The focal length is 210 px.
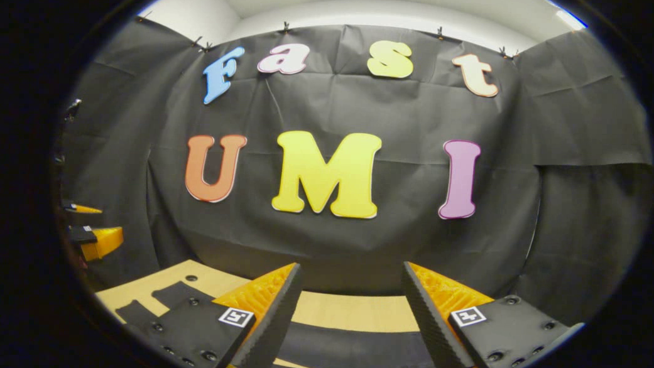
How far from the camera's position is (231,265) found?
69.7 centimetres

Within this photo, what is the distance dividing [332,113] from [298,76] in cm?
26.7

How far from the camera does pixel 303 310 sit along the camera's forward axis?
1.678 feet

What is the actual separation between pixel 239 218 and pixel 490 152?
3.430 ft

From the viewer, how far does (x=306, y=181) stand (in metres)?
0.69

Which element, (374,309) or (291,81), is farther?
(291,81)

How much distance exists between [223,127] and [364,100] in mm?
571

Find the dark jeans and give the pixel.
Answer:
(357, 348)

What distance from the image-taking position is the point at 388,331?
1.318 ft

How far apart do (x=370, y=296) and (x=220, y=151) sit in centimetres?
86.3

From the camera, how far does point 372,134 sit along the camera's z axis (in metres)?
0.68

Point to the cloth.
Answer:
(177, 292)

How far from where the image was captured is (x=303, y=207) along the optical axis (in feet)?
2.26

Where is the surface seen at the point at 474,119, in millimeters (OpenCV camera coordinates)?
(603, -313, 630)

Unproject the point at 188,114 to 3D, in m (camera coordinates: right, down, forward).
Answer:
(-0.647, -0.350, 0.705)

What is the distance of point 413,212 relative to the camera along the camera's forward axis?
0.64 m

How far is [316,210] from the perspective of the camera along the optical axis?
0.68 m

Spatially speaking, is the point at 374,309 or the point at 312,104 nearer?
the point at 374,309
